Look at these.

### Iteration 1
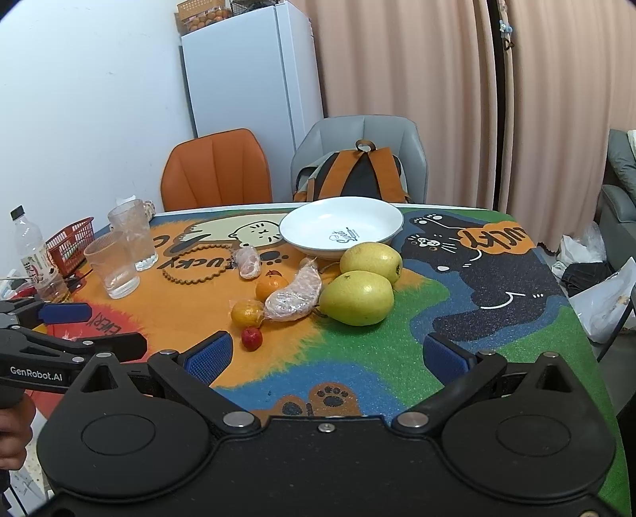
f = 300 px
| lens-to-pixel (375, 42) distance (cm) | 127 |
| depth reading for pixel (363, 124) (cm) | 99 |
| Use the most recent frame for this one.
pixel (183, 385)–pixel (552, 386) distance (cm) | 11 |

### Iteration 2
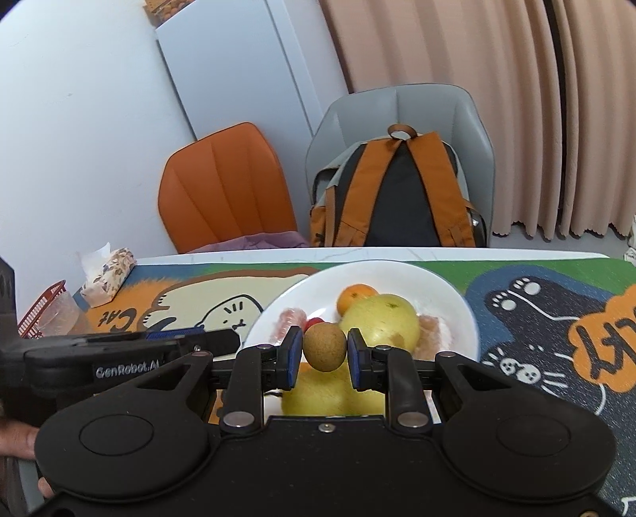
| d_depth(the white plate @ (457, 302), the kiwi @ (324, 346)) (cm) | 12 |
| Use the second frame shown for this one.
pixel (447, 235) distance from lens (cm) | 53 |

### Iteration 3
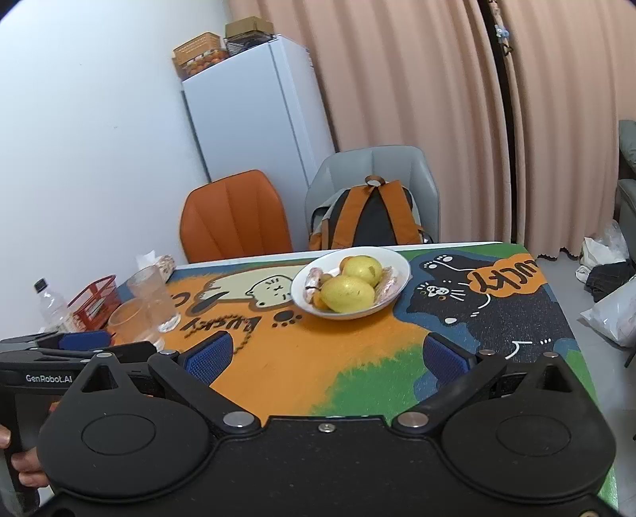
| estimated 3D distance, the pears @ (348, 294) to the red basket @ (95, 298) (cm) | 72 |
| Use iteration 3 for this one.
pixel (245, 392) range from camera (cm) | 38 |
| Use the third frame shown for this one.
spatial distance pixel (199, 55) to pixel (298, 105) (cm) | 58 |
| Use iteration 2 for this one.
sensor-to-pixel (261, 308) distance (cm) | 37 |
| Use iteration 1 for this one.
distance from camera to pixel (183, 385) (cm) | 7 |
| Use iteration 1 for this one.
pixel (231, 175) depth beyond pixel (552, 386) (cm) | 114 |
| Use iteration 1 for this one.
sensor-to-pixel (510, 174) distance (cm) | 146 |
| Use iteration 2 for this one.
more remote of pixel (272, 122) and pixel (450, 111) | pixel (272, 122) |
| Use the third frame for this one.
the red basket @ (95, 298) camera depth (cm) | 65 |
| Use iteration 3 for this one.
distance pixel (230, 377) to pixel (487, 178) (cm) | 161 |
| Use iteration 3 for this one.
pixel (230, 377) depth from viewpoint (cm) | 41 |
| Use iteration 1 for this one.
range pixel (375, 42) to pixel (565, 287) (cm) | 179 |
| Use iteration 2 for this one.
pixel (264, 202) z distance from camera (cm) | 99 |
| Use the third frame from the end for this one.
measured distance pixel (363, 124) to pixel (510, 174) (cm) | 106 |
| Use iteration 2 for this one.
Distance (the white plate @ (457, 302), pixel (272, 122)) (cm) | 93 |
